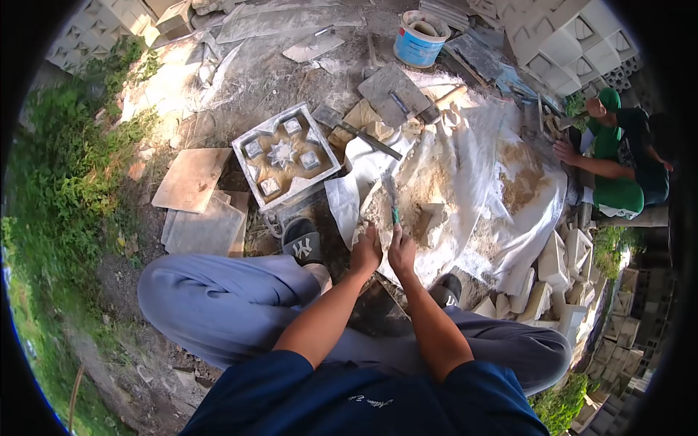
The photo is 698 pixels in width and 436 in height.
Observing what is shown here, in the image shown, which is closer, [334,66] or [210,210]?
[210,210]

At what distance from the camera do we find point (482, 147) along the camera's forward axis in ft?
2.198

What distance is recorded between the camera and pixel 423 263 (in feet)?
2.154

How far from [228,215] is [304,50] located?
70.5 cm

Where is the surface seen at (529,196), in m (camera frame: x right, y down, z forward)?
(0.766, -0.121, 0.683)

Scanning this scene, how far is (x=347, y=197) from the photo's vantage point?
589mm

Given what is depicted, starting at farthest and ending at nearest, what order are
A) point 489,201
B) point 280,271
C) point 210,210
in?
point 489,201, point 210,210, point 280,271

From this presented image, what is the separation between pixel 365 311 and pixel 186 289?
420mm

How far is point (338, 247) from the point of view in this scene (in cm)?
67.0

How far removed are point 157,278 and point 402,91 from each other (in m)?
0.803

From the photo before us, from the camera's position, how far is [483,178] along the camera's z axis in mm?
651

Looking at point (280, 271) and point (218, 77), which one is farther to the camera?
point (218, 77)

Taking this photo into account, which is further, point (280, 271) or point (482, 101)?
point (482, 101)

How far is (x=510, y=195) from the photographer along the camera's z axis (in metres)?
0.678

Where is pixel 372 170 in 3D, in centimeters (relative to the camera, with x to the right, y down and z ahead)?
(8.6, -16.6, 65.4)

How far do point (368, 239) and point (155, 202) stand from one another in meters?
0.698

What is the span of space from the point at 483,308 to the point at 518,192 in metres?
0.477

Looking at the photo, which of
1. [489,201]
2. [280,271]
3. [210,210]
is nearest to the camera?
[280,271]

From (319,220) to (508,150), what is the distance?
31.29 inches

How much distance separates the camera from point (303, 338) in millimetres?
323

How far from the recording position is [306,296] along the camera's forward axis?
502 millimetres

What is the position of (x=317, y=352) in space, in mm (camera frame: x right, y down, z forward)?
(-43, 206, 321)

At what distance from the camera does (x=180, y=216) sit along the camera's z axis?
0.596 metres
